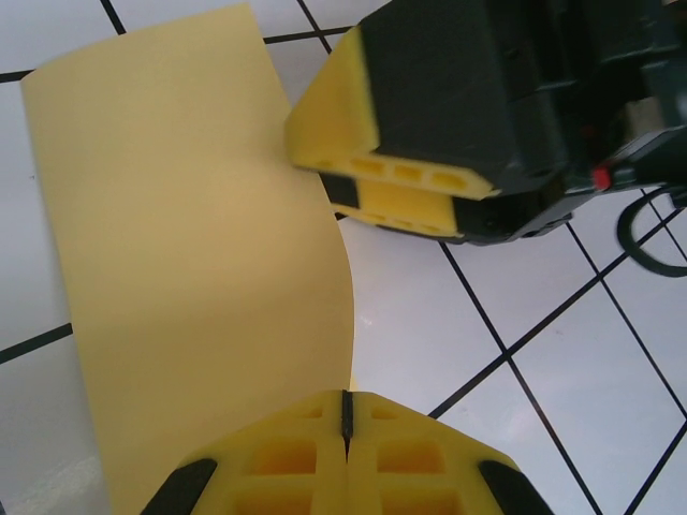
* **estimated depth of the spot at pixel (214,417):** 0.144 meters
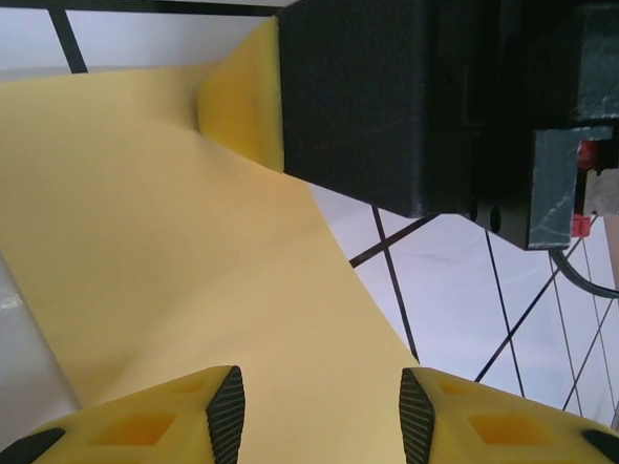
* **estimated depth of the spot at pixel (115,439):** 0.067 meters
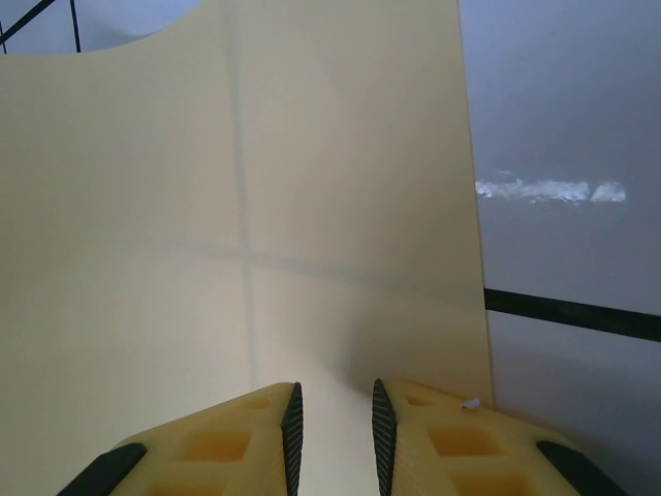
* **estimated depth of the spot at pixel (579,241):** 0.064 meters
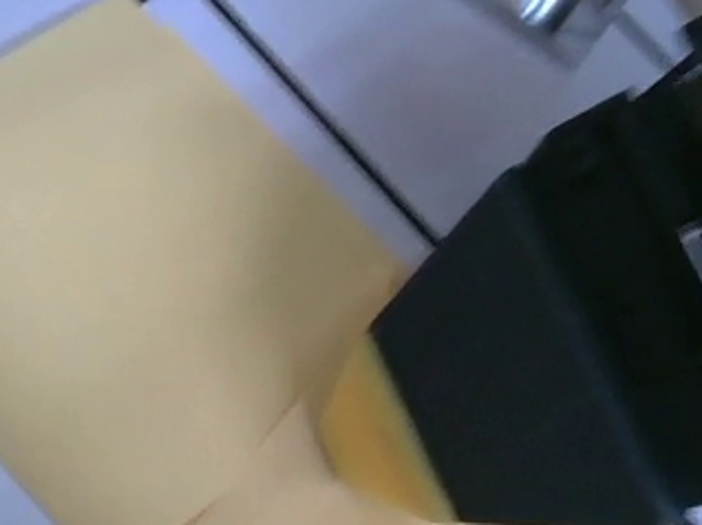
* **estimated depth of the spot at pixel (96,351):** 0.179 meters
